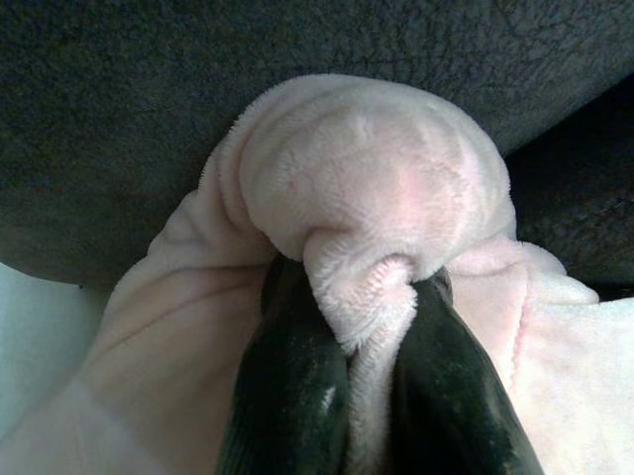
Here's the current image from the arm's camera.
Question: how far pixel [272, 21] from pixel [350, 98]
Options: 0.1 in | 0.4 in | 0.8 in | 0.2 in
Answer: 0.8 in

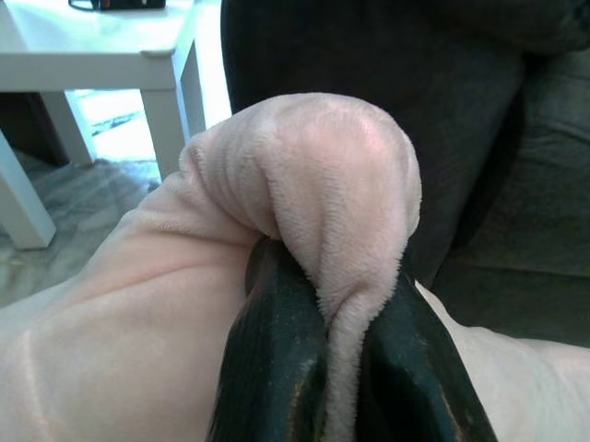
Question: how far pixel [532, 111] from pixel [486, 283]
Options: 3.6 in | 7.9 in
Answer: 7.9 in

